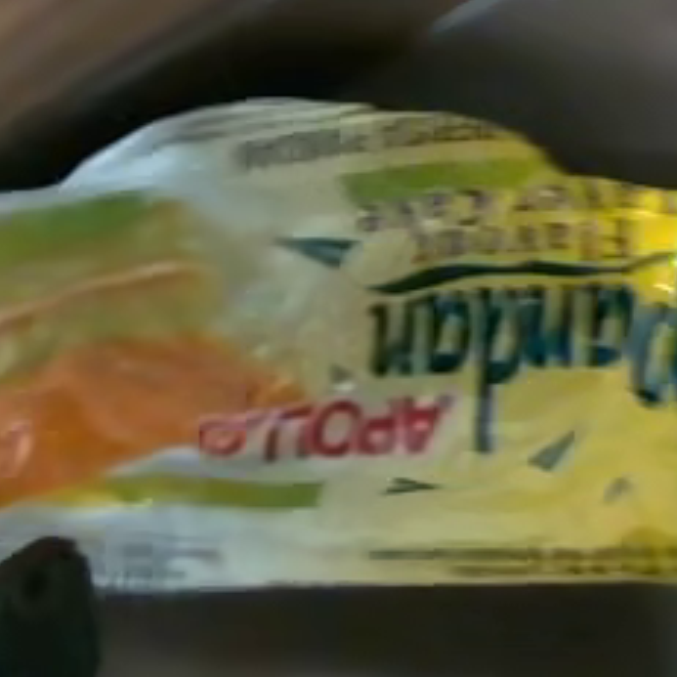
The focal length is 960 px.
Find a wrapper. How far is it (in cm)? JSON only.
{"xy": [338, 353], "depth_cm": 10.4}
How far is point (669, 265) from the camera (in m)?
0.104
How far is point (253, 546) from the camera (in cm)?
10.2
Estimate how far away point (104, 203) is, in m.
0.105
